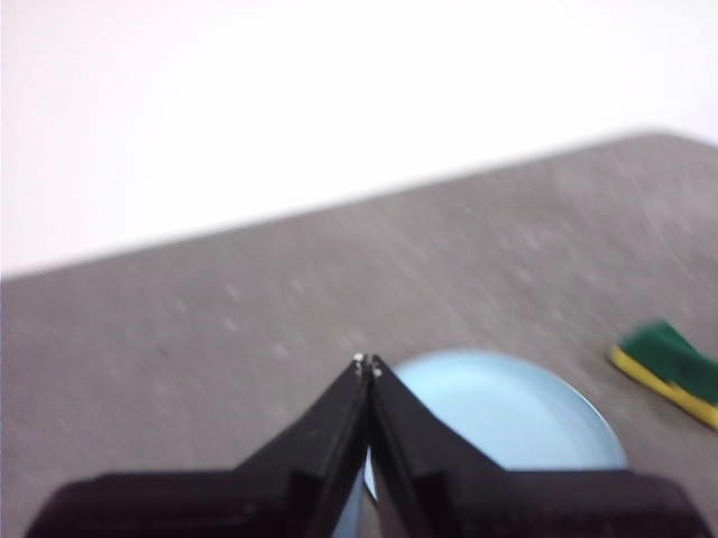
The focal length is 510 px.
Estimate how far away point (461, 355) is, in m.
0.489
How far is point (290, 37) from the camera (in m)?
0.718
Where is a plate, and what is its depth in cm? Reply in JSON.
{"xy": [505, 420], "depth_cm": 44.1}
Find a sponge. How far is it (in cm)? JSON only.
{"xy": [670, 368], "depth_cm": 45.7}
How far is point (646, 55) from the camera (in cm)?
98.3
